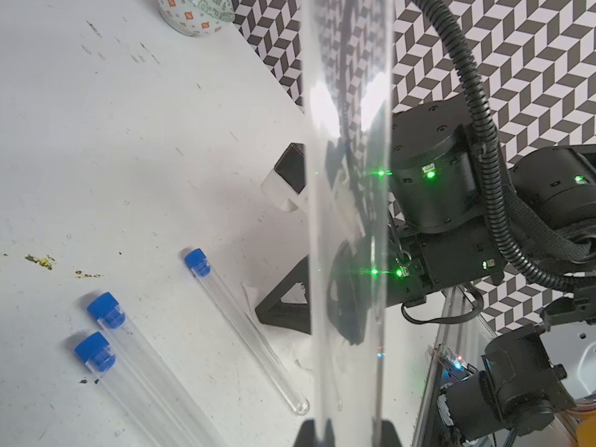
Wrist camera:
i need the depth for pixel (78,350)
(in centimetres) Tell me briefly.
Answer:
It's roughly 22.3cm from the lens.
How far away does pixel (201,94) sit from the point where this was shot, in centimetres? Tell me briefly.
Answer:
It's 47.0cm away.
What's the distance to pixel (179,202) from the camera position, in centimetres? Tell me briefly.
Answer:
I'd say 34.5cm.
Estimate how far pixel (78,350) lies from pixel (404,436) in the physical scene. (in centimetres) Tell me briefly.
Answer:
I'd say 31.9cm.
I'm trying to tell which is farther from the camera, pixel (67,347) or pixel (75,90). Tell me briefly.
Answer:
I think pixel (75,90).
Straight-line distance, pixel (395,341) to pixel (179,202), in centimetres? Tell me briefly.
Answer:
Approximately 31.0cm.
